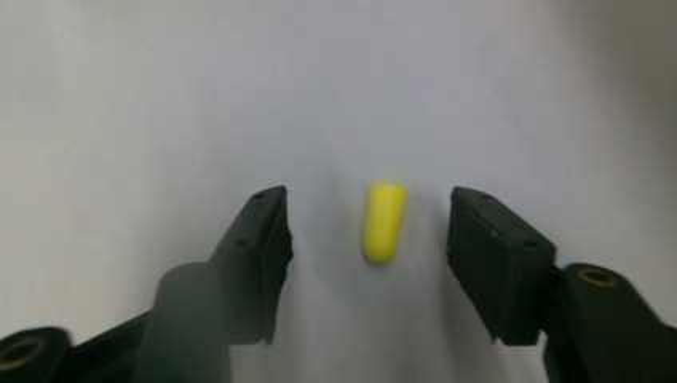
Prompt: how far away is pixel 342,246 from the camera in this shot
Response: 11.8 cm

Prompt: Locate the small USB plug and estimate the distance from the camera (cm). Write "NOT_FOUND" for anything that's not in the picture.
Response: NOT_FOUND

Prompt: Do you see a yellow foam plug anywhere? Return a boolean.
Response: true

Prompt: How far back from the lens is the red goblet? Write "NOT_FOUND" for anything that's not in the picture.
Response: NOT_FOUND

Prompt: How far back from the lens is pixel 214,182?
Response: 12.9 cm

